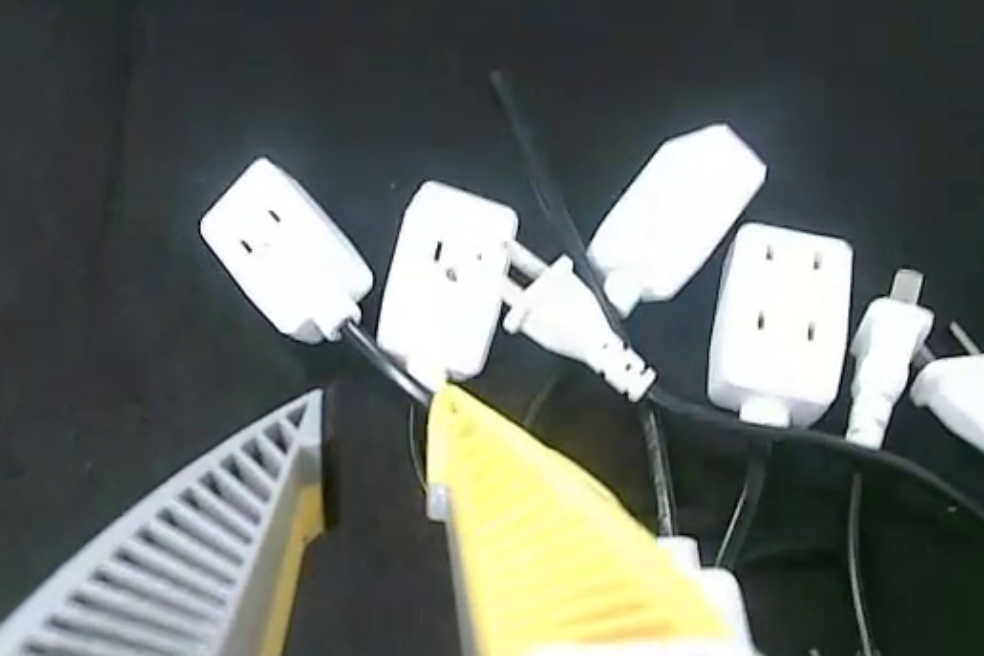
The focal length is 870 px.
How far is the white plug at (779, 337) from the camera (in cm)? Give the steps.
Actual span ≈ 5.3 cm
Edges: (765, 424), (797, 232)
Span in pixels = √((797 - 765)² + (424 - 232)²) = 195 px
Distance from the camera = focal length × actual span / span in pixels = 870 × 5.3 / 195 = 23.6 cm
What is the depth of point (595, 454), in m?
0.223
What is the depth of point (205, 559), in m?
0.091
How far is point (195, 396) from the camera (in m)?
0.238
